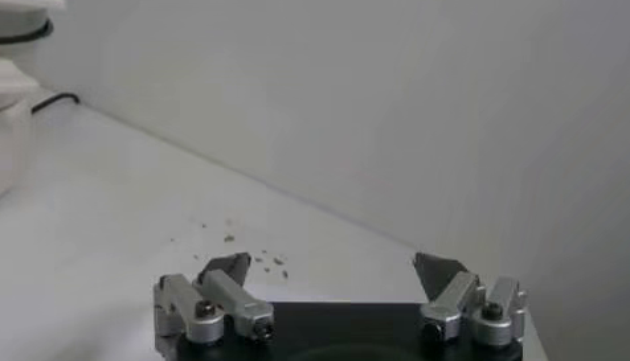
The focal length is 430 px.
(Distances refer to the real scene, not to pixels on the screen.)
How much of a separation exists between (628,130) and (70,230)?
22.33 inches

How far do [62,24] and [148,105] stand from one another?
17.0 centimetres

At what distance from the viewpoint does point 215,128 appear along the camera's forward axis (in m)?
0.589

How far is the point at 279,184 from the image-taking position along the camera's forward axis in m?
0.590

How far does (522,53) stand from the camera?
46.4 cm

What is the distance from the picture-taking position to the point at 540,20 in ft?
1.474

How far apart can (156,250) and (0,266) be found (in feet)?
0.382

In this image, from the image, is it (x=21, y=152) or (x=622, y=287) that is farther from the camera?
(x=622, y=287)

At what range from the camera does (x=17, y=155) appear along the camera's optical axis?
1.223ft

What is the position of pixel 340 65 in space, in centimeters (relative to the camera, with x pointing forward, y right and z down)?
(51.9, 3.1, -13.9)

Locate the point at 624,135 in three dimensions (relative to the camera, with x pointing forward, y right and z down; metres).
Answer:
(0.465, 0.335, -0.049)

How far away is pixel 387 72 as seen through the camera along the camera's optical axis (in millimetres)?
507

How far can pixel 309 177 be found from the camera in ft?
1.890

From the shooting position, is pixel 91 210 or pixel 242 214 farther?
pixel 242 214

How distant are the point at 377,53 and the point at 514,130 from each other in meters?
0.179

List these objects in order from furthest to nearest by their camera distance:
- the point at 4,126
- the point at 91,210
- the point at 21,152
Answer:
the point at 91,210 > the point at 21,152 > the point at 4,126

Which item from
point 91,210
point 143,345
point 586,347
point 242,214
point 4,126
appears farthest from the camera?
point 586,347

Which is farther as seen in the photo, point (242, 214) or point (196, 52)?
point (196, 52)

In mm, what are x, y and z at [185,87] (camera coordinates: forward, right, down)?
(581, -175, -126)

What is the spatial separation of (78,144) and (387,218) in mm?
394

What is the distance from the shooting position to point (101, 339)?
29.6 cm

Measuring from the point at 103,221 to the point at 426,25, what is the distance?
0.395 m

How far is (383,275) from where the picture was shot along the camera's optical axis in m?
0.485
